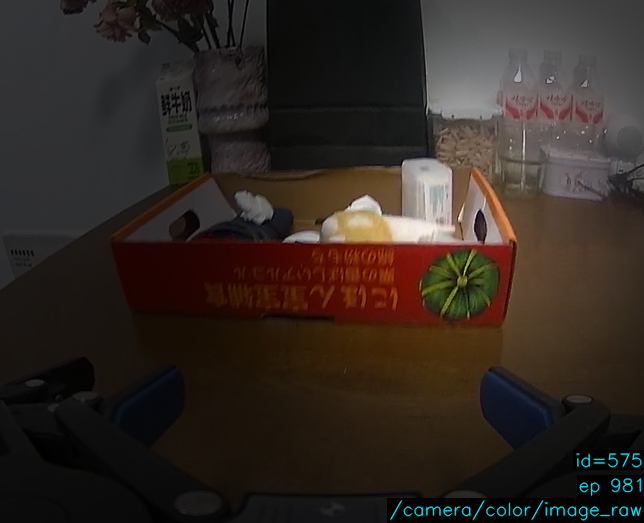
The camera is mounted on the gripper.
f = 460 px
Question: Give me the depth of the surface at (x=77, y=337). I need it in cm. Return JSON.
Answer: {"answer_cm": 36.8}

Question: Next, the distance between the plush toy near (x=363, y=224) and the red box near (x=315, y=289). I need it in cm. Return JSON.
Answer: {"answer_cm": 7.9}

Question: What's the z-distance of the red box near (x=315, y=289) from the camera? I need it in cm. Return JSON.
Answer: {"answer_cm": 35.2}

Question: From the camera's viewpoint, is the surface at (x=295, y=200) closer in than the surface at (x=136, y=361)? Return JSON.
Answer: {"answer": false}

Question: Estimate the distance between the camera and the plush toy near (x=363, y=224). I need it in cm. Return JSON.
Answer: {"answer_cm": 39.4}

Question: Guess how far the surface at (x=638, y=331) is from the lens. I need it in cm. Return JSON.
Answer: {"answer_cm": 30.9}

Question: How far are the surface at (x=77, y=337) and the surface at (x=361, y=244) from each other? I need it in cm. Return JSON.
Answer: {"answer_cm": 26.7}

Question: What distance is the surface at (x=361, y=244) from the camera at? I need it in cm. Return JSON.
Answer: {"answer_cm": 32.7}

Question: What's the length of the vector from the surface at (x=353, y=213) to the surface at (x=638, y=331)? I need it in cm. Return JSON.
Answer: {"answer_cm": 27.5}

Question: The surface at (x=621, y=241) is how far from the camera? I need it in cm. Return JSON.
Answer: {"answer_cm": 46.9}

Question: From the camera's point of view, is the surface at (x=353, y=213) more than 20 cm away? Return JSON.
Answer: {"answer": true}

